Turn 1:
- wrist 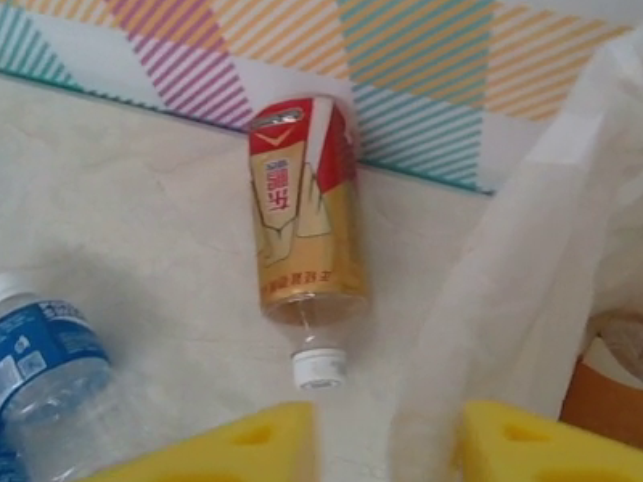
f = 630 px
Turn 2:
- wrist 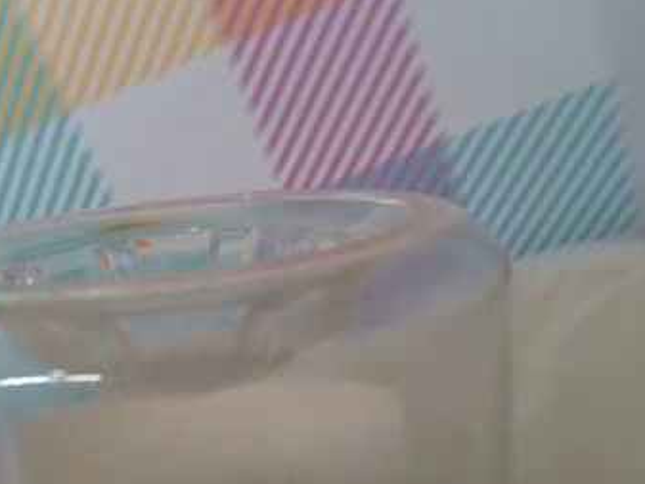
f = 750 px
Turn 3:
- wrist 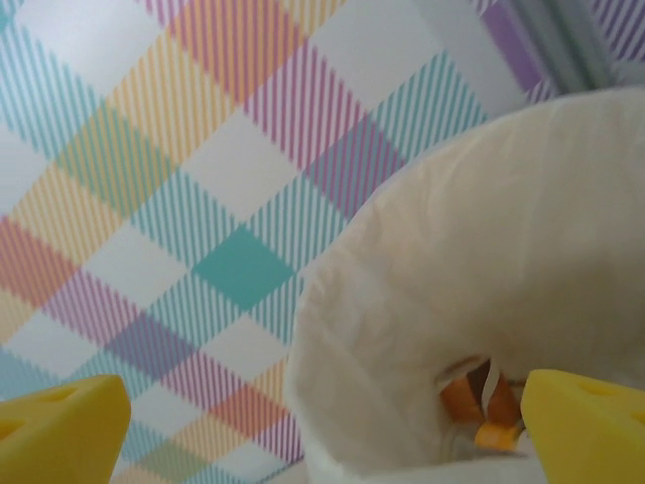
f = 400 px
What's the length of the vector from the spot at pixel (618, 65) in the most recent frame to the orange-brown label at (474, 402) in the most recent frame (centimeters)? 31.0 cm
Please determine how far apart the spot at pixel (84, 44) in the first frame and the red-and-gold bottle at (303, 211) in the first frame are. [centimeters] 24.0 cm
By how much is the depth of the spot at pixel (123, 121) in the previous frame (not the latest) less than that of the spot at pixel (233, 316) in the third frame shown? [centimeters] 11.0 cm
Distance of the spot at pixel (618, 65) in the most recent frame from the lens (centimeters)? 33.1 cm
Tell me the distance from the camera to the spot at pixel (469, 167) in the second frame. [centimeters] 41.8 cm
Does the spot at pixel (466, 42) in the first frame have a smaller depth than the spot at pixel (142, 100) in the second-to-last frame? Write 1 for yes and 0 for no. 1
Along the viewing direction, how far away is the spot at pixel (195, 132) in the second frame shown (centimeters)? 39.1 cm
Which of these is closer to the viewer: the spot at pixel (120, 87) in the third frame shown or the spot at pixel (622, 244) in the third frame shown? the spot at pixel (622, 244) in the third frame shown
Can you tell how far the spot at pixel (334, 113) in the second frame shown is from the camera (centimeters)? 39.8 cm
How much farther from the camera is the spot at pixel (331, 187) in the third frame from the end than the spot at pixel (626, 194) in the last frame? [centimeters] 12.1 cm
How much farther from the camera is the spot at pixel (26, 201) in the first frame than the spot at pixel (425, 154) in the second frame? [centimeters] 8.6 cm
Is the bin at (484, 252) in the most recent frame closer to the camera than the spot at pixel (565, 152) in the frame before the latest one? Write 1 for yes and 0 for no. 1
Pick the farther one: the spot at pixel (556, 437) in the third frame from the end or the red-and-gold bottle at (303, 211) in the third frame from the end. the red-and-gold bottle at (303, 211) in the third frame from the end
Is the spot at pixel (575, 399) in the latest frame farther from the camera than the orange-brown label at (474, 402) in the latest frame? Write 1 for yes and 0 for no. 0
